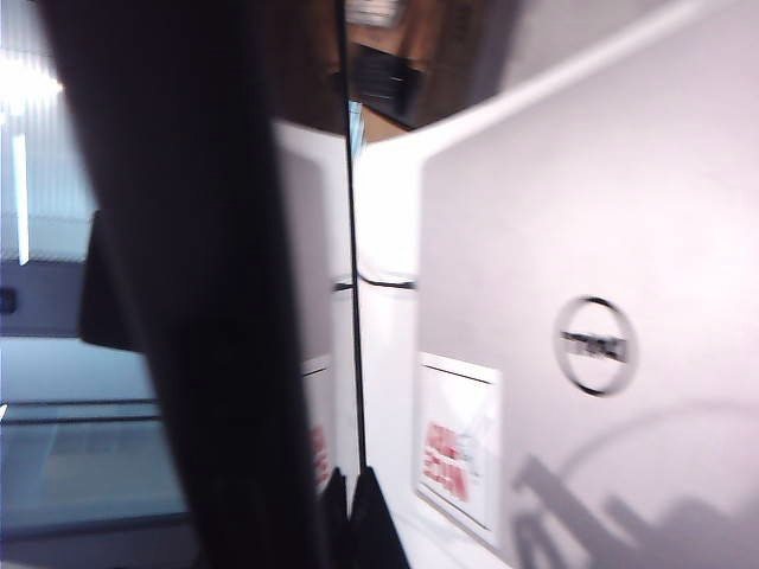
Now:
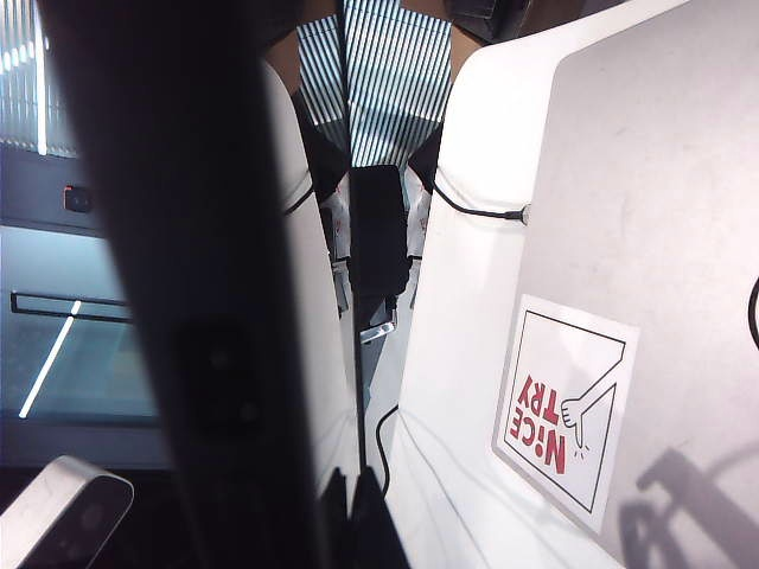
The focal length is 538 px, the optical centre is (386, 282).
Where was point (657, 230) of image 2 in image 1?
[500, 292]
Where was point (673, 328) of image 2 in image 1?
[518, 368]
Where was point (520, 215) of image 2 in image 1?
[413, 284]
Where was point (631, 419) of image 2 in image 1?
[502, 444]
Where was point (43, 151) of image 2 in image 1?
out of view
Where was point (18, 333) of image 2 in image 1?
out of view
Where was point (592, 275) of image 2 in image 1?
[464, 331]
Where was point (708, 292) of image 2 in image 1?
[535, 337]
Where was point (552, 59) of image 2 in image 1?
[422, 155]
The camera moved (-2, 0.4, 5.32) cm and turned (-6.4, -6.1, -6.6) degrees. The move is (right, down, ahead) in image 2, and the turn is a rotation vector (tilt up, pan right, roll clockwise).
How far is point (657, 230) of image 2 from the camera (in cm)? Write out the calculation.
In image 1: (500, 292)
Lens distortion: small
With the camera's turn undone = (500, 292) rotated by (6.4, 6.1, 6.6) degrees = (563, 248)
Disparity in x = 563 - 657 = -94 px
Pixels from centre = 563 - 386 = 177 px
Depth = (focal length × move right - pixels from centre × move ahead) / disparity = (538 × (-2) - 177 × 5.32) / (-94) = (-1076 - 941.64) / (-94) = -2017.64 / (-94) = 21.5 cm
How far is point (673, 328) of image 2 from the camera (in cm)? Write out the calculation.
In image 1: (518, 368)
Lens distortion: small
With the camera's turn undone = (518, 368) rotated by (6.4, 6.1, 6.6) degrees = (571, 327)
Disparity in x = 571 - 673 = -102 px
Pixels from centre = 571 - 386 = 185 px
Depth = (focal length × move right - pixels from centre × move ahead) / disparity = (538 × (-2) - 185 × 5.32) / (-102) = (-1076 - 984.2) / (-102) = -2060.2 / (-102) = 20.2 cm
